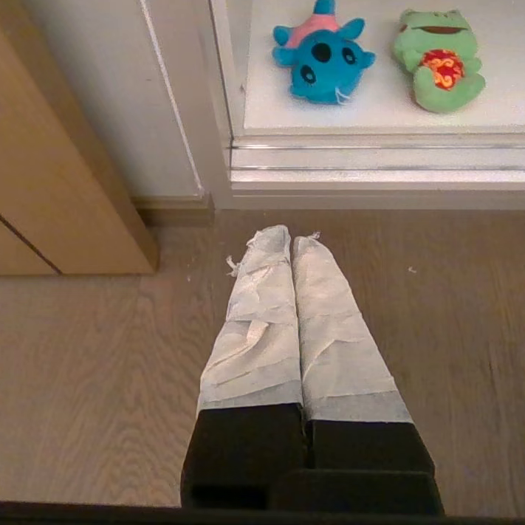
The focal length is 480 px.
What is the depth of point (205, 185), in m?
0.799
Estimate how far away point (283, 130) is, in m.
0.830
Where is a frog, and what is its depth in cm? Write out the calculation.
Location: (435, 42)
Edges: (407, 70), (475, 40)
Span in pixels = sqrt((475 - 407)^2 + (70 - 40)^2) = 74 px
Actual span: about 11.8 cm
Depth = focal length * actual span / span in pixels = 480 * 11.8 / 74 = 76.5 cm
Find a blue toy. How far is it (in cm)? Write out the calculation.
Location: (323, 55)
Edges: (291, 78), (363, 27)
Span in pixels = sqrt((363 - 291)^2 + (78 - 27)^2) = 88 px
Actual span: about 15.4 cm
Depth = focal length * actual span / span in pixels = 480 * 15.4 / 88 = 84.0 cm
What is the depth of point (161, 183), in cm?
77.0
